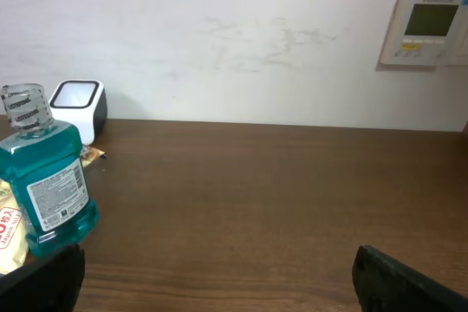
> Please say distance from gripper finger tip until the mouthwash bottle. Reply in plain English.
Straight-line range from the fingertips to the mouthwash bottle: 22.3 cm.
